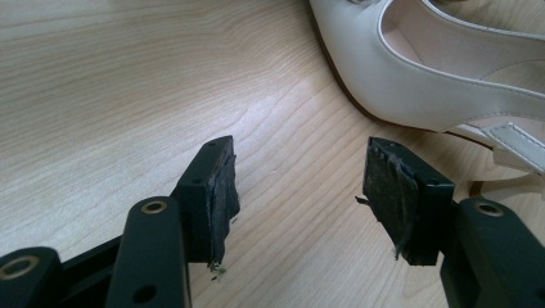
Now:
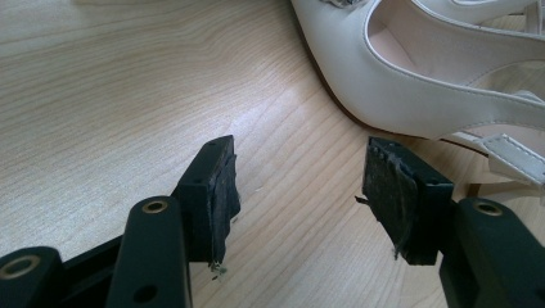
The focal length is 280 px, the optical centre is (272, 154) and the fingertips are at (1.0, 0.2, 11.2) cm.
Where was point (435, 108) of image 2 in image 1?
[443, 100]
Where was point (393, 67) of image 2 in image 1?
[405, 60]
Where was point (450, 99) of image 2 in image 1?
[458, 91]
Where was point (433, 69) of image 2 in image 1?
[441, 67]
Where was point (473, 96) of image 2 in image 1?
[480, 89]
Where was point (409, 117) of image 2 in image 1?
[418, 109]
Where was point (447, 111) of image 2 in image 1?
[455, 102]
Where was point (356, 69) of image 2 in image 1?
[369, 63]
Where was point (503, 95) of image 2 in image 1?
[509, 87]
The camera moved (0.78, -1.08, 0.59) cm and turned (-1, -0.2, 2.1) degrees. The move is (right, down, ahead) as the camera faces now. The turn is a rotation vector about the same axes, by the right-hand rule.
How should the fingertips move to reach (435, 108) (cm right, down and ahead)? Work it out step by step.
Match in image 1: (443, 100)
Lens distortion: small
With the camera's turn undone = (443, 100) rotated by (1, 0.2, -2.1) degrees = (443, 88)
Parallax in y = 88 - 108 = -20 px
Pixels from centre = 88 - 154 = -66 px
Depth = (focal length · move down - pixels from centre · move ahead) / parallax = (280 · (-1.08) - (-66) · 0.59) / (-20) = (-302.4 - (-38.94)) / (-20) = -263.46 / (-20) = 13.2 cm
Right of the camera = (x - centre x) · depth / focal length = (435 - 272) · 13.2 / 280 = 7.7 cm
Down from the camera = (y - centre y) · depth / focal length = (108 - 154) · 13.2 / 280 = -2.2 cm
Offset = (right, down, depth) - fingertips = (7.7, -2.2, 13.2) - (1.0, 0.2, 11.2) = (6.7, -2.4, 2.0) cm
Between the fingers? no
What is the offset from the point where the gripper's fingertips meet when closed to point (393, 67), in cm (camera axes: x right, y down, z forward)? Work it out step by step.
Match in image 1: (405, 60)
Lens distortion: small
With the camera's turn undone = (405, 60) rotated by (1, 0.2, -2.1) degrees = (403, 49)
Parallax in y = 49 - 67 = -18 px
Pixels from centre = 49 - 154 = -105 px
Depth = (focal length · move down - pixels from centre · move ahead) / parallax = (280 · (-1.08) - (-105) · 0.59) / (-18) = (-302.4 - (-61.95)) / (-18) = -240.45 / (-18) = 13.4 cm
Right of the camera = (x - centre x) · depth / focal length = (393 - 272) · 13.4 / 280 = 5.8 cm
Down from the camera = (y - centre y) · depth / focal length = (67 - 154) · 13.4 / 280 = -4.2 cm
Offset = (right, down, depth) - fingertips = (5.8, -4.2, 13.4) - (1.0, 0.2, 11.2) = (4.8, -4.4, 2.2) cm
Between the fingers? no
